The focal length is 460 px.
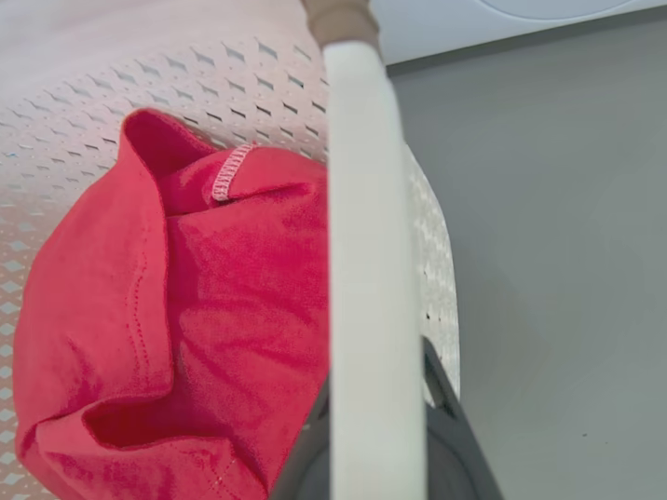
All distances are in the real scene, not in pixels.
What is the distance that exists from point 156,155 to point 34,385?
0.096 metres

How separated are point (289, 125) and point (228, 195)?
1.32 inches

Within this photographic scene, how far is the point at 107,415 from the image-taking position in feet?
0.502

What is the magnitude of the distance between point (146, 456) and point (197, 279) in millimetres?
60

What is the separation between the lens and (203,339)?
0.530 ft

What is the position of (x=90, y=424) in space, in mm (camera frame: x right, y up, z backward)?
(-77, -56, -148)

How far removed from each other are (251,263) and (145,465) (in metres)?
0.075

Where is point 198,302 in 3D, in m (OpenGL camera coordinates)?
(-0.046, -0.019, -0.163)

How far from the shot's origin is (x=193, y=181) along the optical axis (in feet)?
0.545

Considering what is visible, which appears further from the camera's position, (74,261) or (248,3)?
(74,261)

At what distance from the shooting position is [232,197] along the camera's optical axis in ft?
0.534

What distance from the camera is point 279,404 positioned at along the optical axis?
15.8 centimetres

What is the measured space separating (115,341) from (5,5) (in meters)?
0.106

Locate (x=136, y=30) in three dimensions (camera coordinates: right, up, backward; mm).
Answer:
(-59, 66, -143)

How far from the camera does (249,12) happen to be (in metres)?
0.129

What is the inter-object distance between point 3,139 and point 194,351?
0.119 m

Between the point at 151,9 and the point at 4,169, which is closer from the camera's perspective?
the point at 151,9

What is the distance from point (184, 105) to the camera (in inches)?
6.71

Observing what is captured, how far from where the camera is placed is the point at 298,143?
0.575 ft

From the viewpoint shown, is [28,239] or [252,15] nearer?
[252,15]

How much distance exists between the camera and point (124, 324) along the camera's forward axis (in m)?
0.164
